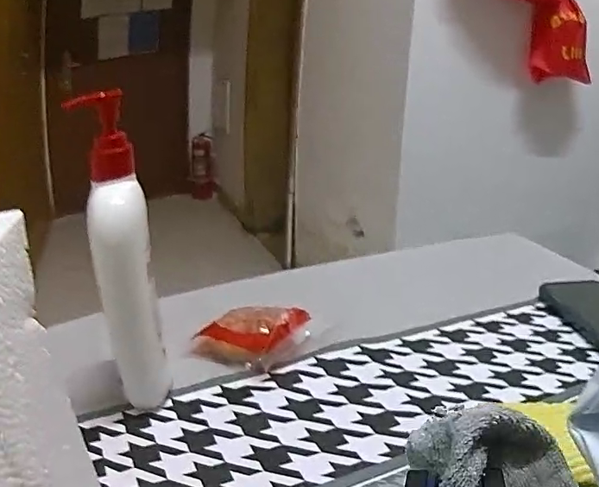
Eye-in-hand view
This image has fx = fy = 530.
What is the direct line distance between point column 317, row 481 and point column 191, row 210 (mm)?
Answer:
~3352 mm
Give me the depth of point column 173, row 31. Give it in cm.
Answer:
~350.5 cm
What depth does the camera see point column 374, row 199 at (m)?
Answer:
~1.573 m
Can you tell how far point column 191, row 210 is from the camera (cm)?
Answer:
~351.9 cm
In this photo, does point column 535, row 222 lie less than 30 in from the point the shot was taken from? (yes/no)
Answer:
no
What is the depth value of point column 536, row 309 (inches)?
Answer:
~17.6 in
